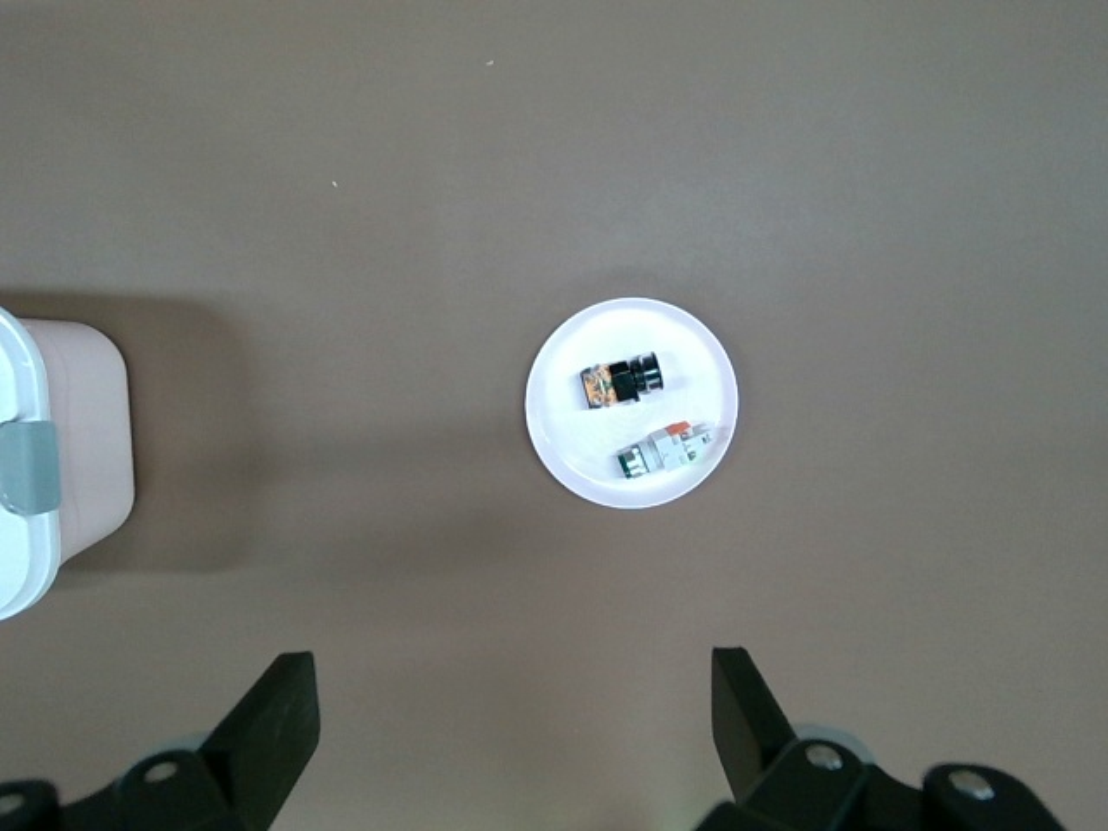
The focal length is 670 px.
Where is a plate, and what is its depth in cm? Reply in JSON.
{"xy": [579, 440], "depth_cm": 60.3}
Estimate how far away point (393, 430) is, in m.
0.608
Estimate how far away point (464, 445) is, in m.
0.609
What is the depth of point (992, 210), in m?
0.572
